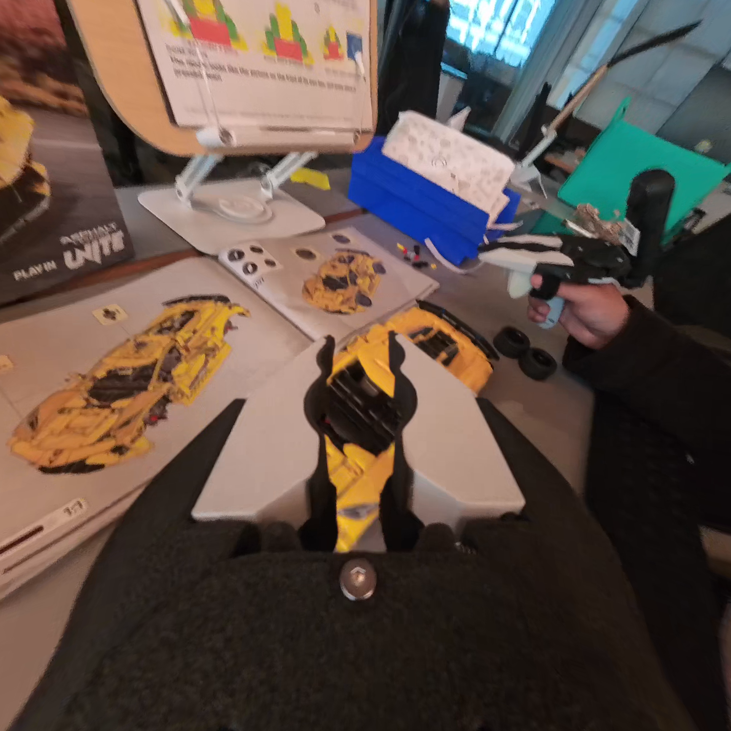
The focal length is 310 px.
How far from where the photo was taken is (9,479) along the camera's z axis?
0.605ft

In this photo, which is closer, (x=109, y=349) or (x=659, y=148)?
(x=109, y=349)

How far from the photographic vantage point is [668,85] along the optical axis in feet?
15.816

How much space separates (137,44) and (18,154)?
12.0cm

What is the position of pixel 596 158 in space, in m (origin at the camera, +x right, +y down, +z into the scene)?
(0.824, -0.736, 1.093)

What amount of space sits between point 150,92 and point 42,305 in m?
0.201

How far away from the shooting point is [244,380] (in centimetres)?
27.0

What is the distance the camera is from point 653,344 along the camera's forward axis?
0.343m

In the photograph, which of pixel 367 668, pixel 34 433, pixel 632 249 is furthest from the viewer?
pixel 632 249

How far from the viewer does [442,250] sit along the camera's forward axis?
55.7 centimetres

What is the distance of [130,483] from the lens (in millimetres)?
201

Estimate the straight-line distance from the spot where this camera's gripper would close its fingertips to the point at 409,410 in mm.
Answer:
57

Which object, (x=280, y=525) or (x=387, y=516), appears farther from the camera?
(x=387, y=516)

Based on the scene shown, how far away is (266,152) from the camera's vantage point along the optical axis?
33.7cm

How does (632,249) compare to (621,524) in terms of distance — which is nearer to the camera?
(621,524)

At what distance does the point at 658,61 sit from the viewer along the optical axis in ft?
15.940

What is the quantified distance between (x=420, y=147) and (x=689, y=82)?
289.68 inches

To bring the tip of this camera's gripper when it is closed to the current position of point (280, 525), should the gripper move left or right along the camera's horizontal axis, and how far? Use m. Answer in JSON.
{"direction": "left", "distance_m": 0.017}

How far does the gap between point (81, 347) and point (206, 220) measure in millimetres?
248

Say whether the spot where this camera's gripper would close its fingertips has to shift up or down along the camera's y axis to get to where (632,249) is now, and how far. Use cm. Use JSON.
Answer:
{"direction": "up", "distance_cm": 11.6}

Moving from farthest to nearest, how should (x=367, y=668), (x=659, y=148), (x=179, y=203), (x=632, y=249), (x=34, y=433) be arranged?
(x=659, y=148) → (x=179, y=203) → (x=632, y=249) → (x=34, y=433) → (x=367, y=668)

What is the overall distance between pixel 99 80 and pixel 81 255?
0.466 feet

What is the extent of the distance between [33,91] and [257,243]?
19.9 cm

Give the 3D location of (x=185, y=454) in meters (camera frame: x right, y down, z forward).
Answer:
(-0.044, 0.022, 0.076)

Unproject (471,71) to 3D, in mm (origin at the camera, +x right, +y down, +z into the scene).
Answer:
(1726, -4765, 4976)

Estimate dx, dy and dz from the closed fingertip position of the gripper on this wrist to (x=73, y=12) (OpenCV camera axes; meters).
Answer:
(-0.195, -0.221, 0.052)

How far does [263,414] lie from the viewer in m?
0.088
